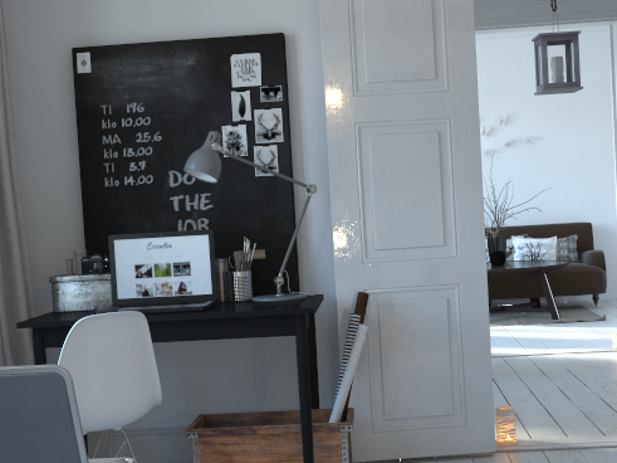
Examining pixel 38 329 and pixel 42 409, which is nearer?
pixel 42 409

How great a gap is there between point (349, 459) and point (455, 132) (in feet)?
4.84

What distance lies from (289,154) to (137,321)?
1.39 m

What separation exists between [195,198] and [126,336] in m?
1.28

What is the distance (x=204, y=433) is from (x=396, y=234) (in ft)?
3.92

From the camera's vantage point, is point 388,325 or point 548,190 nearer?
point 388,325

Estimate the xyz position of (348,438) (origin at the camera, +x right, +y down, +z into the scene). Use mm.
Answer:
(161, 828, 4441)

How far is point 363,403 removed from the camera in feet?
15.8

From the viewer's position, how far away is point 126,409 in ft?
12.5

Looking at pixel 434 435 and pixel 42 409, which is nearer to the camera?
pixel 42 409

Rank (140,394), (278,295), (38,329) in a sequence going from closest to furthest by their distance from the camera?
(140,394) < (38,329) < (278,295)

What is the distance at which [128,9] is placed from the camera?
16.4 feet

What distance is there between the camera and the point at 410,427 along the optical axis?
15.9 feet

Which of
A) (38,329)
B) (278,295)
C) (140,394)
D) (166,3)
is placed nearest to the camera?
(140,394)

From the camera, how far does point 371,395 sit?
15.8 feet

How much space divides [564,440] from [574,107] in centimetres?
730

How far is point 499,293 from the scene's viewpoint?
430 inches

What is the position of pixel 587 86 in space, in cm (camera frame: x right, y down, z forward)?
(292, -152, 1179)

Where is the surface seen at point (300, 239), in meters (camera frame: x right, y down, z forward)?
(-0.03, 0.04, 4.99)

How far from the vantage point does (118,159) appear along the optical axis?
4973 millimetres

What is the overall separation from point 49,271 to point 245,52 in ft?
4.37

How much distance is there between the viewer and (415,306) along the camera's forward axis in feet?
15.9

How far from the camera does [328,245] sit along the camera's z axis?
4.98 meters
